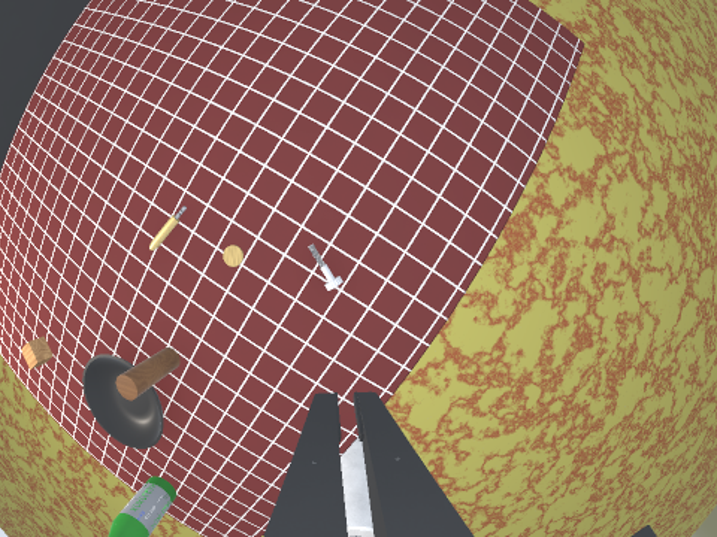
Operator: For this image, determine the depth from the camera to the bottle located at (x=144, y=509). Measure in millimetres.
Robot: The bottle located at (x=144, y=509) sits about 234 millimetres away.
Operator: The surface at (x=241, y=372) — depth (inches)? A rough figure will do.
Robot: It's about 11 inches away.
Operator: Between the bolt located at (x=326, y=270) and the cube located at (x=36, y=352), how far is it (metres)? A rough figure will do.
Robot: Around 0.38 metres.
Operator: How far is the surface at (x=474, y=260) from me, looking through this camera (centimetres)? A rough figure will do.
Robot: 27 centimetres or so.
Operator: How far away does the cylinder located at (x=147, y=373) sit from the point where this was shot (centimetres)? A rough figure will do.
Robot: Estimated at 22 centimetres.
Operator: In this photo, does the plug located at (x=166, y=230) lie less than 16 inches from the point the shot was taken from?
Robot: yes
